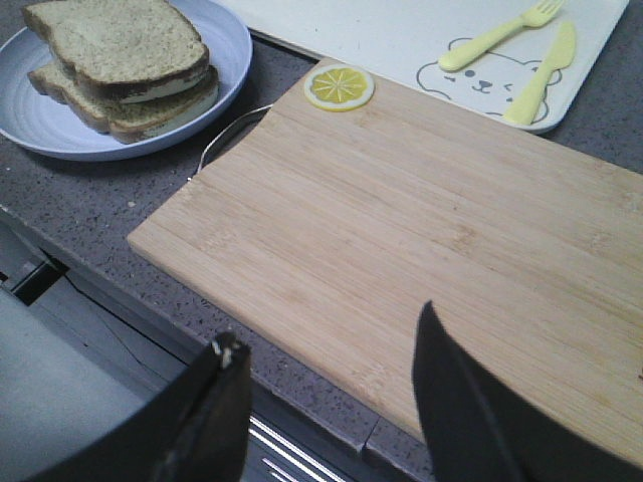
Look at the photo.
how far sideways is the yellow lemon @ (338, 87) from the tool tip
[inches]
0.4 to the right
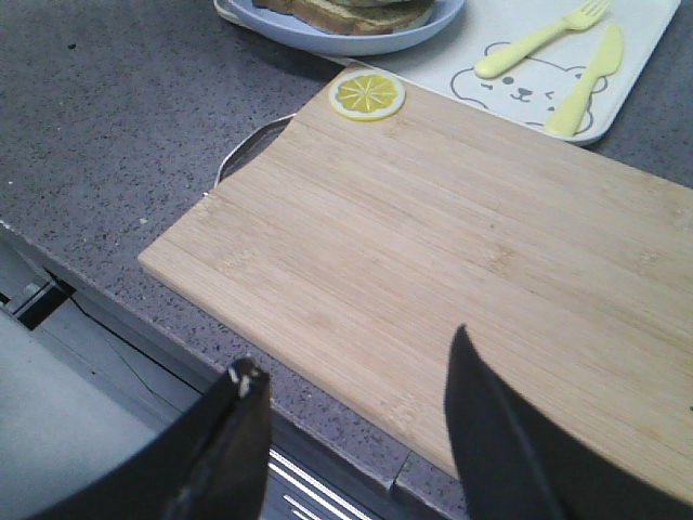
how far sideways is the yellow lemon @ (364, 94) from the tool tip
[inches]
0.4 to the right
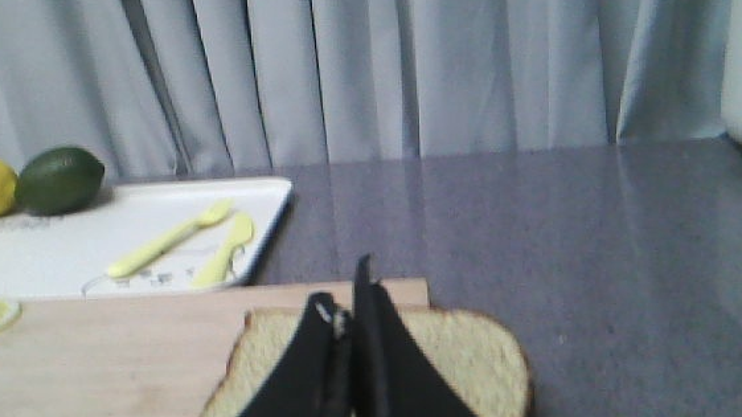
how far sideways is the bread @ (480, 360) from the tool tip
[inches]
2.4 to the right
